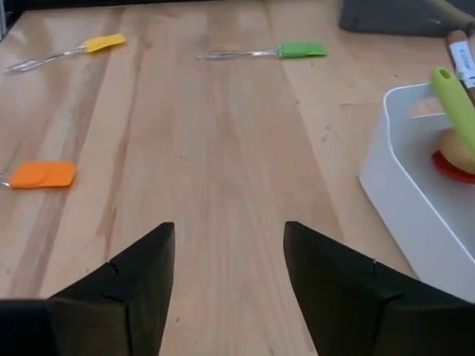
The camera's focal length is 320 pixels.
How do I get my jaws over to the green spoon at (471,129)? Need all three directions. In centimetres, please.
right: 18.0, up: 1.2 and forward: 12.5

